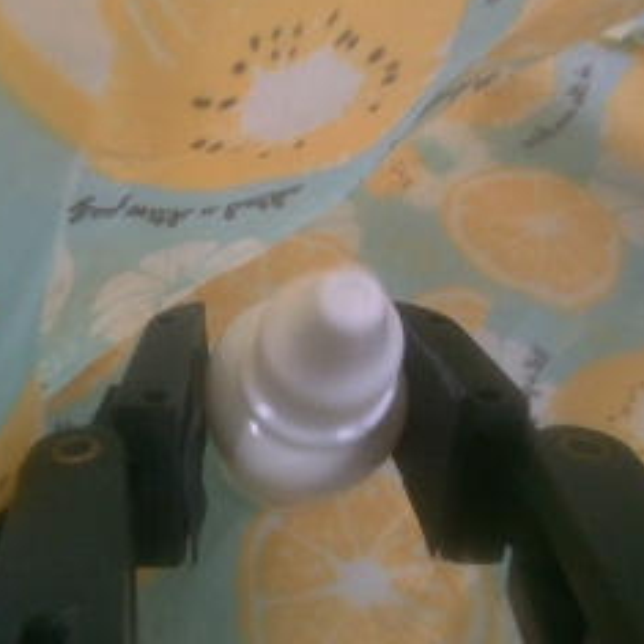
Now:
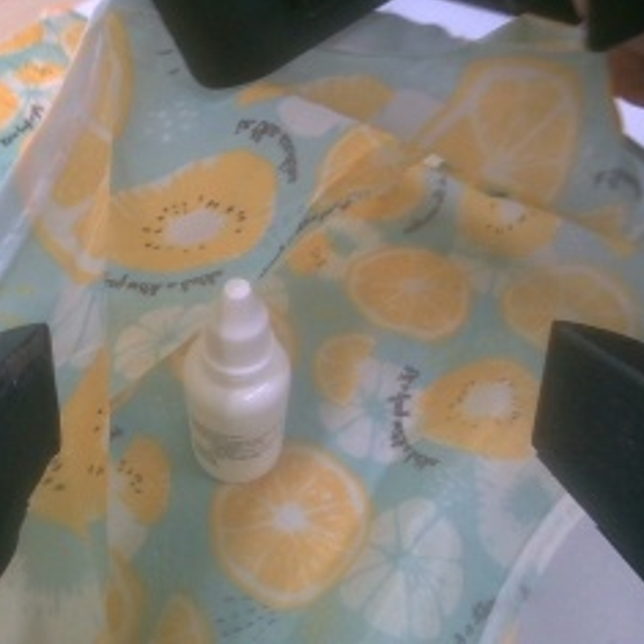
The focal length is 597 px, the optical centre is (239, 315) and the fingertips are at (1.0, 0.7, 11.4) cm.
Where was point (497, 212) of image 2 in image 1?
out of view
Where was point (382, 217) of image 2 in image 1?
[492, 123]
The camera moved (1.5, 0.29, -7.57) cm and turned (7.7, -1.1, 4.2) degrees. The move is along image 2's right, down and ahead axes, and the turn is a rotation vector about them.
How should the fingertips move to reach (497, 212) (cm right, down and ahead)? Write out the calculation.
Match in image 1: out of view, so can't triangulate
Estimated depth ≈ 25.5 cm
Right of the camera = (x − centre x) × depth / focal length = (497 − 239) × 25.5 / 597 = 11.0 cm
Down from the camera = (y − centre y) × depth / focal length = (212 − 315) × 25.5 / 597 = -4.4 cm
Offset = (right, down, depth) − fingertips = (11.0, -4.4, 25.5) − (1.0, 0.7, 11.4) = (10.0, -5.1, 14.1) cm
If I closed now, would that point be between the fingertips? no
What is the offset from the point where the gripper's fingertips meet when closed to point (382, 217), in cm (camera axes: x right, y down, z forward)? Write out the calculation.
Match in image 1: (492, 123)
Lens distortion: small
Corrected for the turn = (492, 123) rotated by (-7.7, 1.1, -4.2) degrees = (485, 189)
Shift in x = 485 − 382 = 103 px
Pixels from centre = 485 − 239 = 246 px
Depth = (focal length × move right − pixels from centre × move ahead) / shift = (597 × 1.5 − 246 × (-7.57)) / 103 = (895.5 − (-1862.22)) / 103 = 2757.72 / 103 = 26.8 cm
Right of the camera = (x − centre x) × depth / focal length = (382 − 239) × 26.8 / 597 = 6.4 cm
Down from the camera = (y − centre y) × depth / focal length = (217 − 315) × 26.8 / 597 = -4.4 cm
Offset = (right, down, depth) − fingertips = (6.4, -4.4, 26.8) − (1.0, 0.7, 11.4) = (5.4, -5.1, 15.4) cm
If I closed now, would that point be between the fingertips? no
